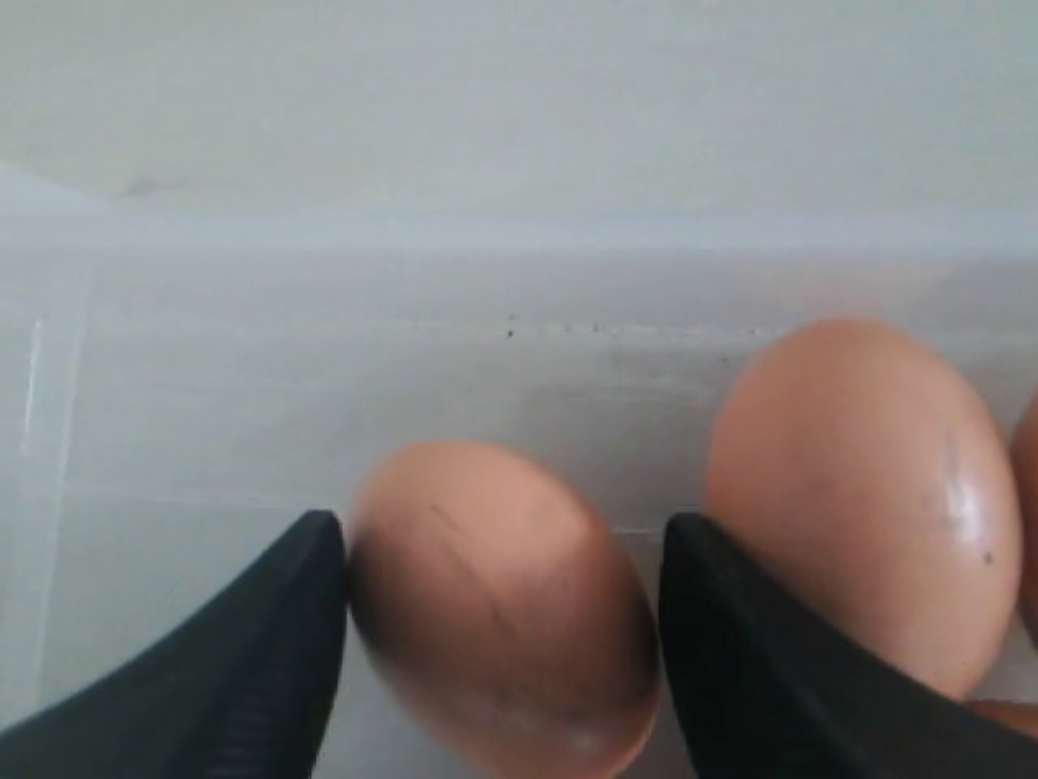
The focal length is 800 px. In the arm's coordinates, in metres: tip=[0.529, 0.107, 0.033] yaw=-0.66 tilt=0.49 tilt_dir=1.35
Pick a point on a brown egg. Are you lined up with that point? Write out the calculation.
Brown egg: pixel (503, 612)
Spot straight below the gripper: (512, 570)
Offset right in the image ~ 0.002 m
Offset up in the image ~ -0.003 m
Image right, in the arm's axes = (cos(yaw), sin(yaw)) = (cos(-0.66), sin(-0.66)) = (0.790, -0.613)
Image up, in the arm's axes = (-sin(yaw), cos(yaw)) = (0.613, 0.790)
Move = offset right * image right + offset up * image up = 0.002 * (0.790, -0.613) + (-0.003) * (0.613, 0.790) = (0.000, -0.004) m
New position = tip + move = (0.529, 0.107) + (0.000, -0.004) = (0.529, 0.103) m
Length of the move = sqrt(0.000**2 + (-0.004)**2) = 0.004 m
Lined up (within 0.02 m)? 0.004 < 0.02, so yes
